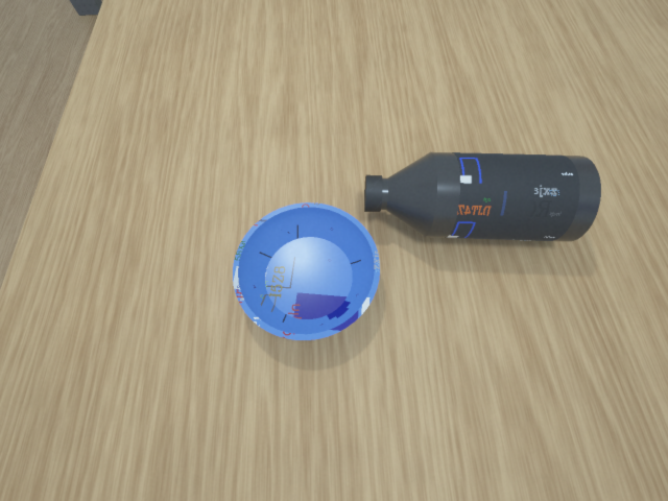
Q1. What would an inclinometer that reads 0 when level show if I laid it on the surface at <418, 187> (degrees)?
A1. 38 degrees

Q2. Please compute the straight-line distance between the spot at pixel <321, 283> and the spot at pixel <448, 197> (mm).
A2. 118mm

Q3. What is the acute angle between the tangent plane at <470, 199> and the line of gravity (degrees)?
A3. 52 degrees

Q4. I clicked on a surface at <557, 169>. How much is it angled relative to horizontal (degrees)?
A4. 5 degrees

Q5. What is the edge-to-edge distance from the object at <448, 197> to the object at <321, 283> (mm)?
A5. 10mm

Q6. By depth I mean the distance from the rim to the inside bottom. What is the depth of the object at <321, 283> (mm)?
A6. 24mm

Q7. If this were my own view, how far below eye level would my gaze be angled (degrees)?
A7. 66 degrees

